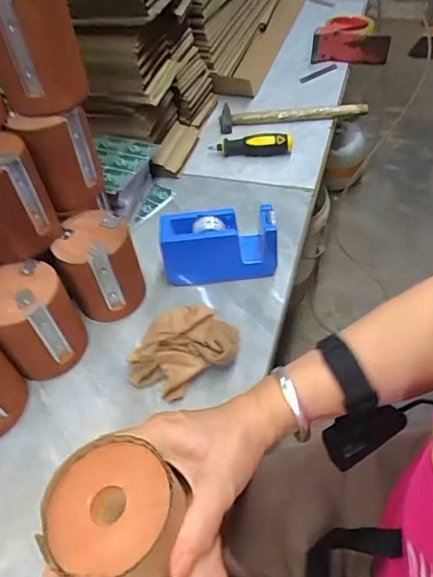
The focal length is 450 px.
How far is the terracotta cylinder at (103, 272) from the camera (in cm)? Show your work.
Edge pixels: (82, 212), (115, 321)
Physical size across the view: about 12.5 cm
Size in pixels = sqrt((115 - 82)^2 + (321 - 212)^2) = 114 px
Depth = focal length * physical size / size in pixels = 450 * 12.5 / 114 = 49.3 cm
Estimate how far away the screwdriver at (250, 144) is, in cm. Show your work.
Edge pixels: (208, 147), (292, 147)
Physical size across the view: about 12.9 cm
Size in pixels = 292 - 208 = 84 px
Depth = focal length * physical size / size in pixels = 450 * 12.9 / 84 = 69.1 cm
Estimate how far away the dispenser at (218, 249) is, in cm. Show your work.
Edge pixels: (160, 252), (277, 239)
Physical size across the view: about 13.6 cm
Size in pixels = sqrt((277 - 160)^2 + (252 - 239)^2) = 118 px
Depth = focal length * physical size / size in pixels = 450 * 13.6 / 118 = 51.9 cm
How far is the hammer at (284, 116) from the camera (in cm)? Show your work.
Edge pixels: (220, 114), (365, 114)
Physical size across the view: about 24.9 cm
Size in pixels = 365 - 220 = 145 px
Depth = focal length * physical size / size in pixels = 450 * 24.9 / 145 = 77.3 cm
